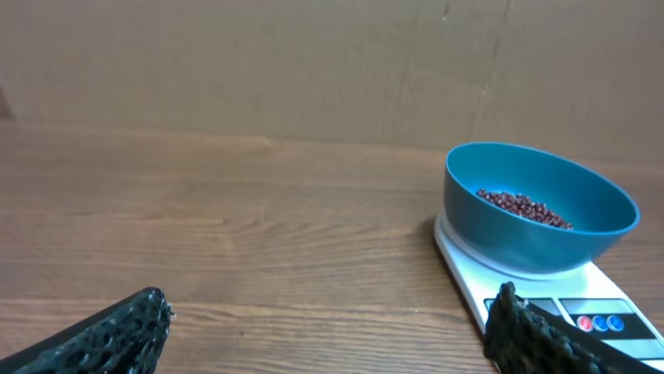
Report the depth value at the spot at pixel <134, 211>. 39 centimetres
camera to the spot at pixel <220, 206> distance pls 42 centimetres
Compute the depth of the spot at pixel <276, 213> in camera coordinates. 41 centimetres
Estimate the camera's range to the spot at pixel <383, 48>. 55 centimetres
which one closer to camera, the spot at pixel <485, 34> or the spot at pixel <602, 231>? the spot at pixel <602, 231>
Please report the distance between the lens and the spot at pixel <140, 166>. 48 centimetres
